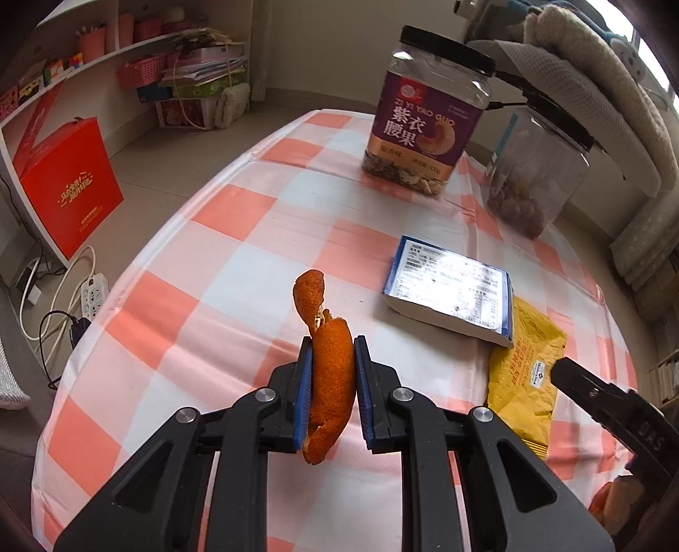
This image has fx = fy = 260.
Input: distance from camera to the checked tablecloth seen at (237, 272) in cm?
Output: The checked tablecloth seen at (237, 272) sits about 17.3 cm away.
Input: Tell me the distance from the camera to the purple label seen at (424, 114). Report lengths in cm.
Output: Roughly 18.9 cm from the viewpoint.
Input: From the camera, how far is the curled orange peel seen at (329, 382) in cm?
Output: Around 9.8 cm.
